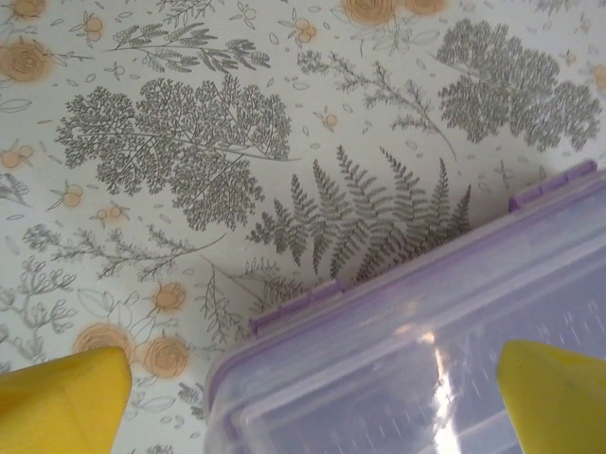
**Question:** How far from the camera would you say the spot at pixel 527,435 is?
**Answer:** 8.3 centimetres.

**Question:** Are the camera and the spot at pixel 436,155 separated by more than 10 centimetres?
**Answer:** Yes.

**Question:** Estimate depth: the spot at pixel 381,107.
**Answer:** 25.9 centimetres.

